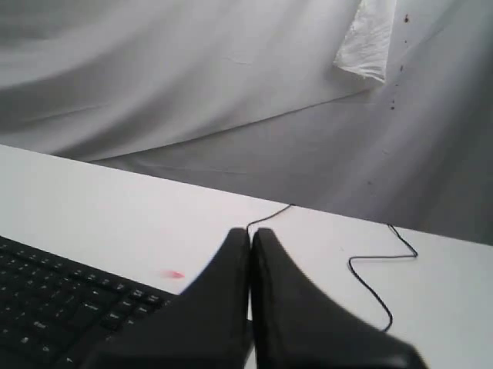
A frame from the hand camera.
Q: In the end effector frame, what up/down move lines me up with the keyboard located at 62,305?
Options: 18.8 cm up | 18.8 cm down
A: 18.8 cm down
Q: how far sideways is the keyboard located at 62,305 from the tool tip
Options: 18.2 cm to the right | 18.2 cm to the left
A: 18.2 cm to the left
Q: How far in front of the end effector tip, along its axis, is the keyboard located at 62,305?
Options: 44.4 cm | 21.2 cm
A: 21.2 cm
